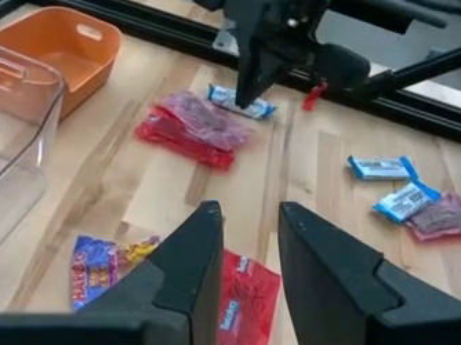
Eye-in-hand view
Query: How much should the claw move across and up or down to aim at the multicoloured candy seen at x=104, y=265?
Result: 3.6 inches to the left, 5.8 inches down
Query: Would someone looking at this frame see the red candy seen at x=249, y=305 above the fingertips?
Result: no
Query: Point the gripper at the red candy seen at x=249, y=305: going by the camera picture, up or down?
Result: down
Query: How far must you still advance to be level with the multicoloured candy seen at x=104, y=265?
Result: 7.5 inches
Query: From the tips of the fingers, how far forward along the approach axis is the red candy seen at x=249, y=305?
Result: 7.4 inches
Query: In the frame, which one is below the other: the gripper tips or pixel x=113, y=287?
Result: pixel x=113, y=287
